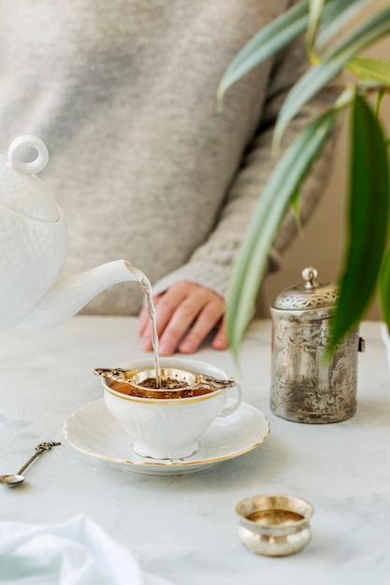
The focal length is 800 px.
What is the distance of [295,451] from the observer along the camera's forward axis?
2.70 feet

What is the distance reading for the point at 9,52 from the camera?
61.0 inches

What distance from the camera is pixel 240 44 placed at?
5.02ft

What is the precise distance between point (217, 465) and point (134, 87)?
0.93 m

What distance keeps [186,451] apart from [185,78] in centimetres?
93

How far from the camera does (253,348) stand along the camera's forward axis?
1198 millimetres

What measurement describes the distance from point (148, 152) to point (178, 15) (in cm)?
26

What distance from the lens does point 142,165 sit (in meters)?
1.54

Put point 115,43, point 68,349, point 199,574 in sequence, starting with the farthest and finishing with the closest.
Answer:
point 115,43
point 68,349
point 199,574

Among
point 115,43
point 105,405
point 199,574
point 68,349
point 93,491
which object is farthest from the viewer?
point 115,43

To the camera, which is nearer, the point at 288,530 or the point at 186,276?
the point at 288,530

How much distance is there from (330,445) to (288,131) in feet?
2.86

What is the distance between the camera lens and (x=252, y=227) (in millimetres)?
471

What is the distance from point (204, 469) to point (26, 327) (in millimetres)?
241

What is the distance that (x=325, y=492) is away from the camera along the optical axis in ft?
2.40

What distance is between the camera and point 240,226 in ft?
4.91

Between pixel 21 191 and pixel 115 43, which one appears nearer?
pixel 21 191

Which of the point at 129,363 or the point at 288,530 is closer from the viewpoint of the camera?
the point at 288,530

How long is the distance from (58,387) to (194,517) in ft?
1.28

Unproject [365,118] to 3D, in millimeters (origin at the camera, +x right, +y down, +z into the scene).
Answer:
(94, -97, 446)

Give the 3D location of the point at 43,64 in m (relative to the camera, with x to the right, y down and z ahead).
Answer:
(-0.29, -0.43, 1.52)

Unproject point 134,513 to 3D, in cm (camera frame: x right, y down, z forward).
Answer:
(-5, 19, 69)

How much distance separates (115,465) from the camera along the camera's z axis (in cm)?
78
